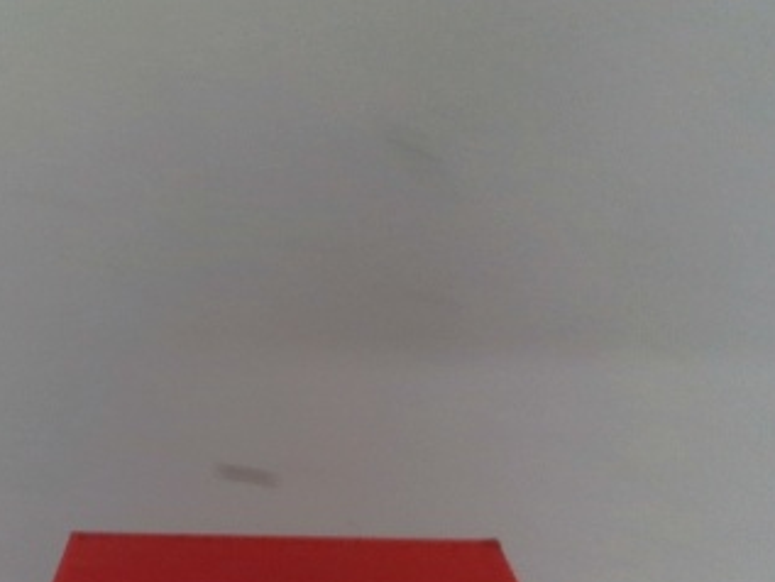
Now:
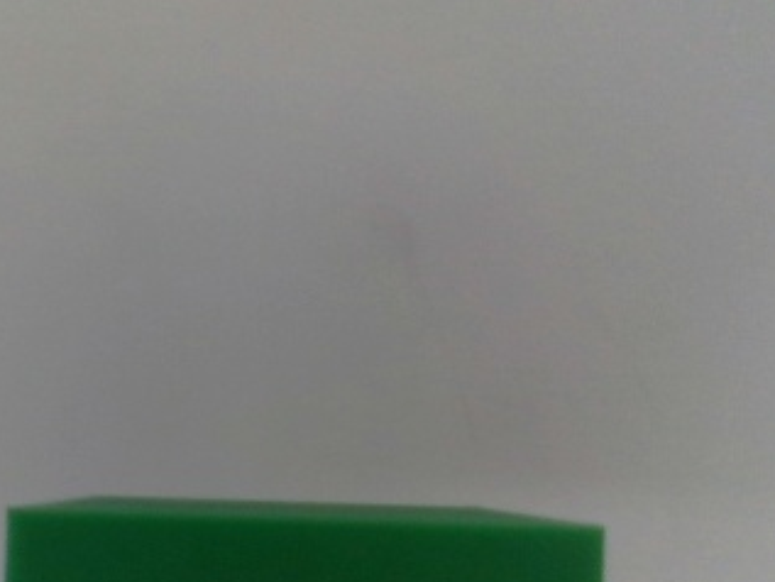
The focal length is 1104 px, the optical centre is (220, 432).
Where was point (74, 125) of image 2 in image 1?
out of view
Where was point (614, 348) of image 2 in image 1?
out of view
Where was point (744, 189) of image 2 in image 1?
out of view
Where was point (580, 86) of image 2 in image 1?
out of view
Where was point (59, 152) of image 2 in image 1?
out of view
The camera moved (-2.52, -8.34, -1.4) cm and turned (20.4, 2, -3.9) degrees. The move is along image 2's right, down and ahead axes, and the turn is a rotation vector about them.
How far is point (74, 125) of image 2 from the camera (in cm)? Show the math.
In image 1: out of view, so can't triangulate
Depth ≈ 20.4 cm
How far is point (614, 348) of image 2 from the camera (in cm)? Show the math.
In image 1: out of view, so can't triangulate
Depth ≈ 20.3 cm
